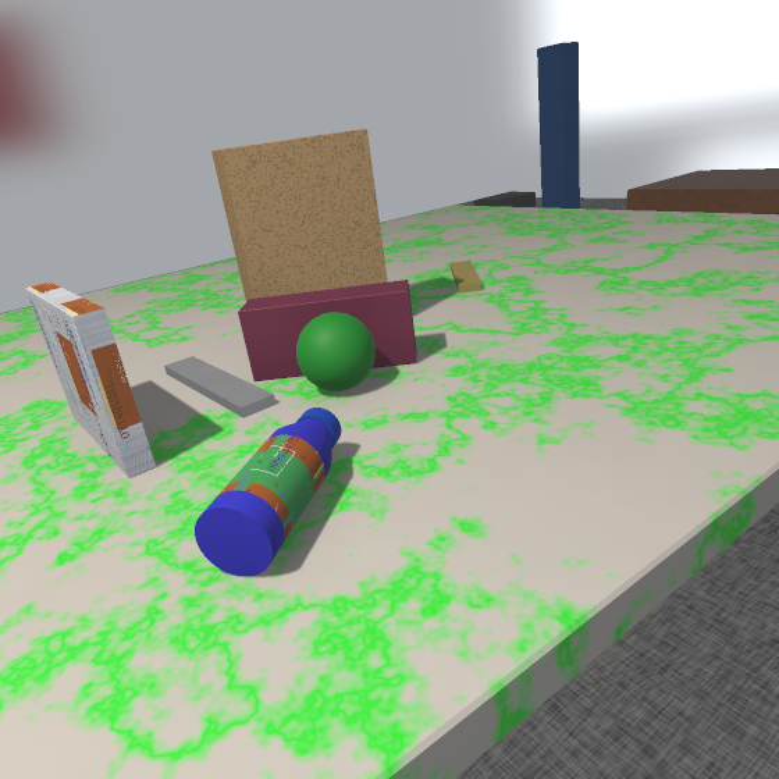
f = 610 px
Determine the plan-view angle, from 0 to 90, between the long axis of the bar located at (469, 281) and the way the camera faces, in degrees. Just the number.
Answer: 4
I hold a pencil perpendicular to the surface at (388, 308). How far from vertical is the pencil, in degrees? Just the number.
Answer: 90
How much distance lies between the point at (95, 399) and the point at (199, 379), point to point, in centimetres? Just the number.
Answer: 15.1
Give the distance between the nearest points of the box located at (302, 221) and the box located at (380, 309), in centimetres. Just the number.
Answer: 1.6
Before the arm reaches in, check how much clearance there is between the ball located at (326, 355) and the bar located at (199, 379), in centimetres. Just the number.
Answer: 3.0
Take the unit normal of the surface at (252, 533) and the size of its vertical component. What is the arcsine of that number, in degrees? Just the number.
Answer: 0
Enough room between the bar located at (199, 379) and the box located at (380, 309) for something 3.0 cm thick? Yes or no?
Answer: no
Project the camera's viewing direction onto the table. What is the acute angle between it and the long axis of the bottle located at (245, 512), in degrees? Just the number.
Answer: 18
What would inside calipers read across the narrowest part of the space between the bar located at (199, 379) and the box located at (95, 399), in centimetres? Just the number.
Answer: 7.9
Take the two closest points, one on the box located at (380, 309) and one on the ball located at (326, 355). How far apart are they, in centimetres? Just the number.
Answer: 0.5
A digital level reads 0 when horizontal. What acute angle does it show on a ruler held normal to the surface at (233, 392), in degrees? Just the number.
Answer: 89
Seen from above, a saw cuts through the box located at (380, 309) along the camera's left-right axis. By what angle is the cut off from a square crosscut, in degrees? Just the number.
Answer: 85
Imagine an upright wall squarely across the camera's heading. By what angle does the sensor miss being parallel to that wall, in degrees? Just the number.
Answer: 23
